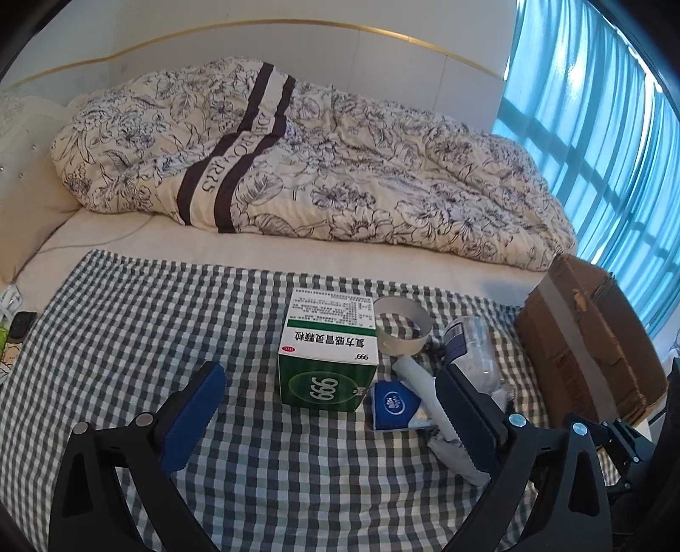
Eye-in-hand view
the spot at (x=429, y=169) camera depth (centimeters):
62.6
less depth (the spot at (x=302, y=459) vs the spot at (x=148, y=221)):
spot at (x=302, y=459)
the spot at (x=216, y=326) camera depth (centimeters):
29.8
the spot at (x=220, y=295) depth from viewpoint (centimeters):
33.0
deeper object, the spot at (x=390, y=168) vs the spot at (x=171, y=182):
spot at (x=390, y=168)
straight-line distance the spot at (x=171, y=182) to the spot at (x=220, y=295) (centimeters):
28.3
